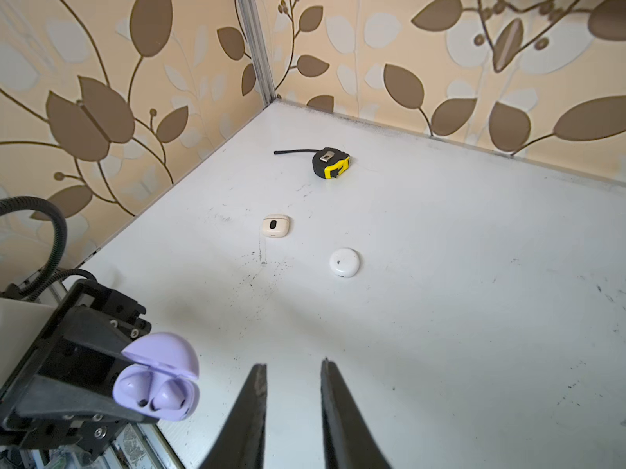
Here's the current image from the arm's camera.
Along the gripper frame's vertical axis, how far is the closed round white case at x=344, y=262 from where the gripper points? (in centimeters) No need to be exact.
15 down
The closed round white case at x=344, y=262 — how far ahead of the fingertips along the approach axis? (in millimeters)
306
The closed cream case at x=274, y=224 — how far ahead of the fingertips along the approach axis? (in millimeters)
396
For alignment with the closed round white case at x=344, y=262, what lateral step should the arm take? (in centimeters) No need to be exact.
9 to the right
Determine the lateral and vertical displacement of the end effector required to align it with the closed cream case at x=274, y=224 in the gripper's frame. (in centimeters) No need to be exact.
3 to the left and 13 down
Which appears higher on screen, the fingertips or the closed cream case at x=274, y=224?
the closed cream case at x=274, y=224
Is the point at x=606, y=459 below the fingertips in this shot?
yes
